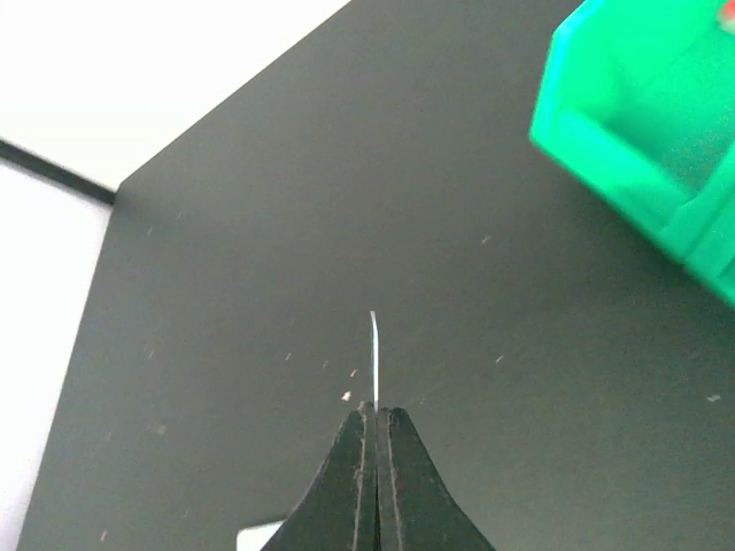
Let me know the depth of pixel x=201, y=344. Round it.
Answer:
50 cm.
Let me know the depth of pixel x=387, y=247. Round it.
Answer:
37 cm.
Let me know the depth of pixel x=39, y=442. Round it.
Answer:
72 cm.
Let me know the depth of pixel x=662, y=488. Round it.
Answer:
21 cm.
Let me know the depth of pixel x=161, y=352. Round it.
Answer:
55 cm.
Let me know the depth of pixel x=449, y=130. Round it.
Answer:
37 cm.
